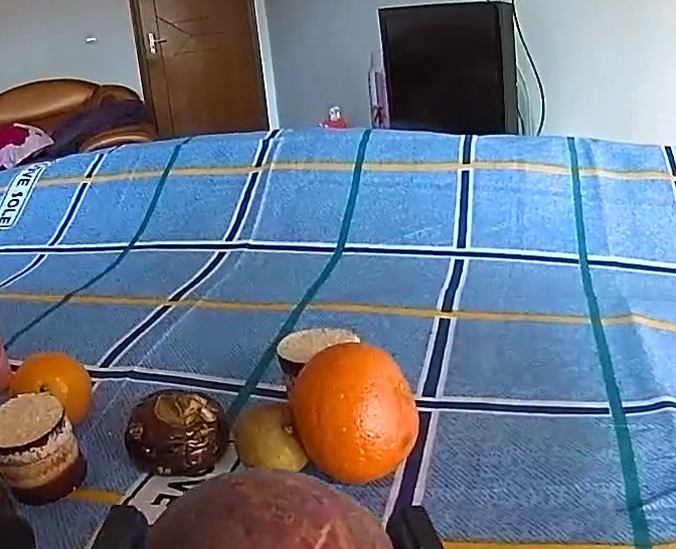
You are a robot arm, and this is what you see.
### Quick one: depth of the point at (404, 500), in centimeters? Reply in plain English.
The point at (404, 500) sits 19.4 cm from the camera.

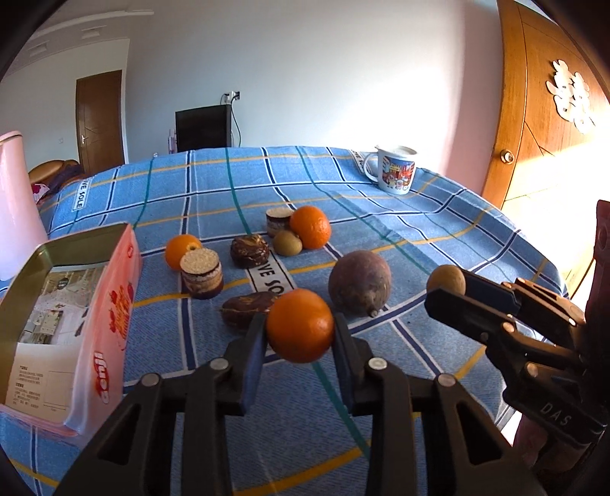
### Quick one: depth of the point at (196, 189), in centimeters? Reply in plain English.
The point at (196, 189) sits 35.9 cm from the camera.

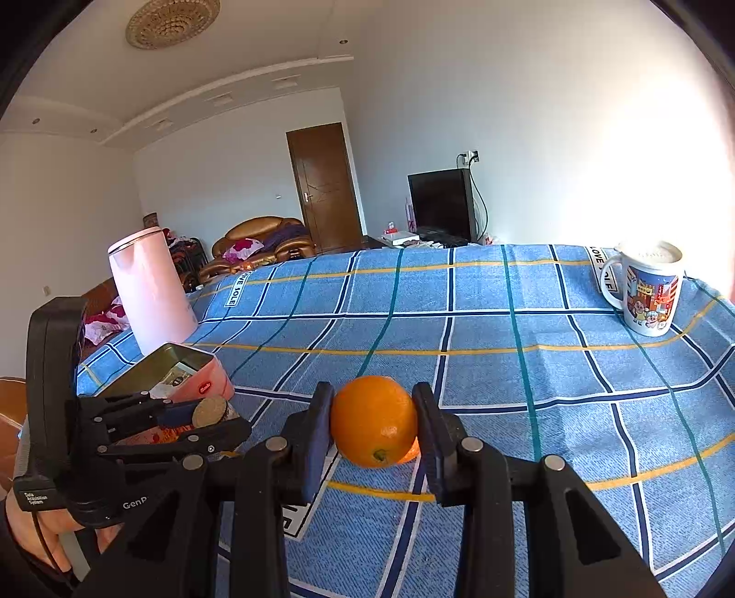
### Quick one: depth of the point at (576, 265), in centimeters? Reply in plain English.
The point at (576, 265) sits 31.4 cm from the camera.

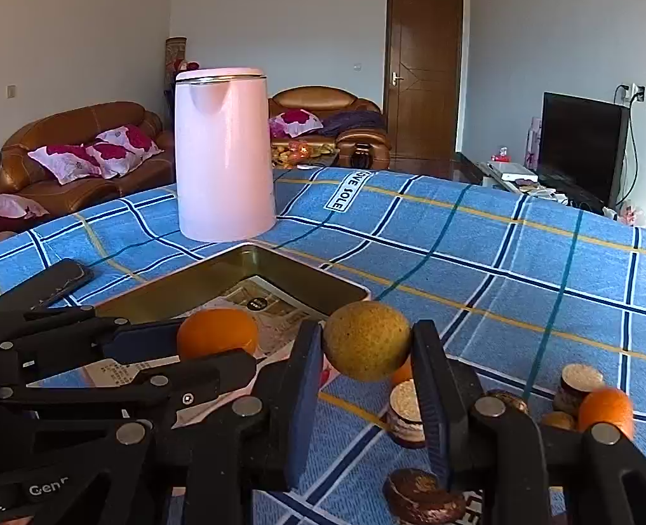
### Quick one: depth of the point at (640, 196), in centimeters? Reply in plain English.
The point at (640, 196) sits 123.6 cm from the camera.

